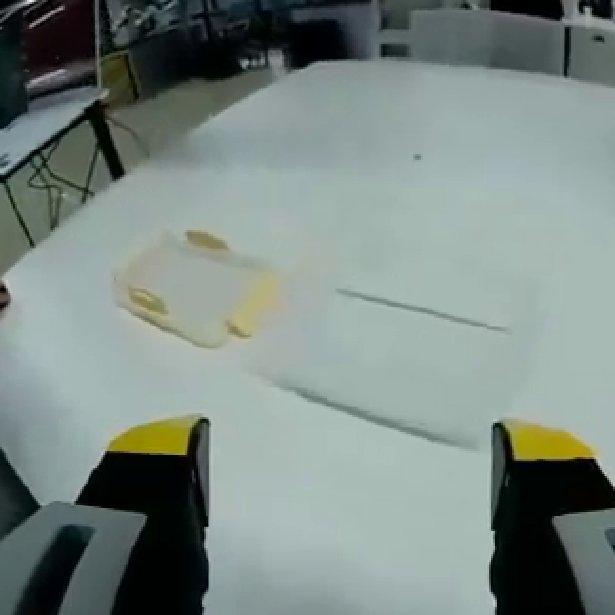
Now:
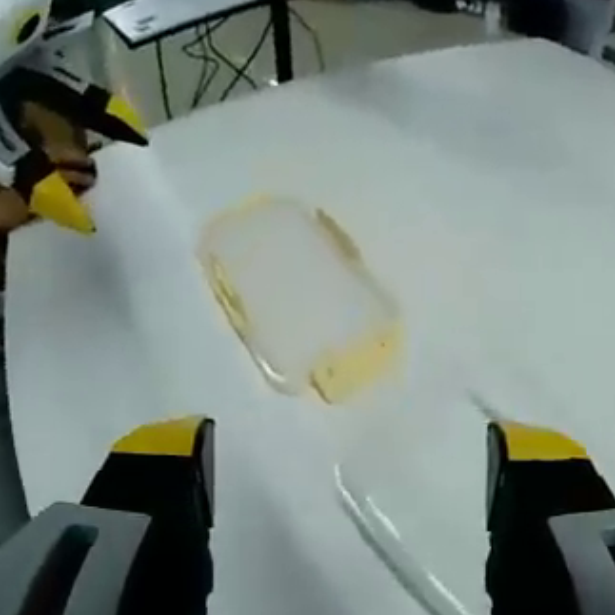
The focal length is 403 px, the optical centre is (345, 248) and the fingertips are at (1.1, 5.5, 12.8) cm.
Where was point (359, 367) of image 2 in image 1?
[256, 307]
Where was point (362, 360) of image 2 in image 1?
[256, 303]
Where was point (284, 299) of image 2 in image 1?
[190, 297]
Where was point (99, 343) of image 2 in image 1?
[70, 388]
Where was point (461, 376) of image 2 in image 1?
[329, 283]
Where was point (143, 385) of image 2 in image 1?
[119, 396]
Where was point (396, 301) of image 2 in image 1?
[266, 262]
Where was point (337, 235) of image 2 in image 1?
[207, 241]
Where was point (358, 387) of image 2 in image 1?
[261, 318]
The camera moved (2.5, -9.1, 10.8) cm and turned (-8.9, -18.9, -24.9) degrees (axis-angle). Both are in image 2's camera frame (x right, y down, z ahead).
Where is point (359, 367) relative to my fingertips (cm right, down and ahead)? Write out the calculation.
In image 1: (256, 307)
Lens distortion: small
Corrected for the turn = (256, 307) rotated by (8.9, 18.9, 24.9) degrees = (384, 231)
Parallax in y = 231 - 367 = -136 px
Pixels from centre = 231 - 248 = -17 px
Depth = (focal length · move down - pixels from centre · move ahead) / parallax = (403 · (-9.1) - (-17) · 10.8) / (-136) = (-3667.3 - (-183.6)) / (-136) = -3483.7 / (-136) = 25.6 cm
Right of the camera ≈ 0.9 cm
Down from the camera ≈ 7.9 cm
From the fingertips = (right, down, depth) - fingertips = (0.9, 7.9, 25.6) - (1.1, 5.5, 12.8) = (-0.2, 2.4, 12.8) cm
Between the fingers? no
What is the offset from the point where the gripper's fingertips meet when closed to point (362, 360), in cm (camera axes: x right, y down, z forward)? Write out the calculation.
In image 1: (256, 303)
Lens distortion: small
Corrected for the turn = (256, 303) rotated by (8.9, 18.9, 24.9) degrees = (386, 228)
Parallax in y = 228 - 360 = -132 px
Pixels from centre = 228 - 248 = -20 px
Depth = (focal length · move down - pixels from centre · move ahead) / parallax = (403 · (-9.1) - (-20) · 10.8) / (-132) = (-3667.3 - (-216)) / (-132) = -3451.3 / (-132) = 26.1 cm
Right of the camera ≈ 1.2 cm
Down from the camera ≈ 7.5 cm
From the fingertips = (right, down, depth) - fingertips = (1.2, 7.5, 26.1) - (1.1, 5.5, 12.8) = (0.1, 2.0, 13.3) cm
Between the fingers? no
